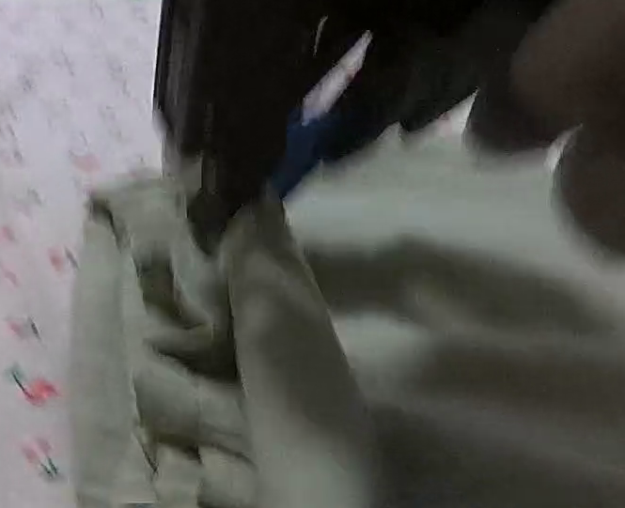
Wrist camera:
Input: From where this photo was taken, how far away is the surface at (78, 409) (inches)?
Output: Around 7.5 inches.
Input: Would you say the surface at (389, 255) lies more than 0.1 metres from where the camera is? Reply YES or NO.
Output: YES.
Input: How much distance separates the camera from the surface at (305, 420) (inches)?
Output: Around 5.9 inches.
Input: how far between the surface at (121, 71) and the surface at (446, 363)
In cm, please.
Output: Around 34.6 centimetres.
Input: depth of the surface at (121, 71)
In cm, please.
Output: Around 45.8 centimetres.
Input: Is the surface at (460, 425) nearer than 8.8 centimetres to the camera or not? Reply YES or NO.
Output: NO.
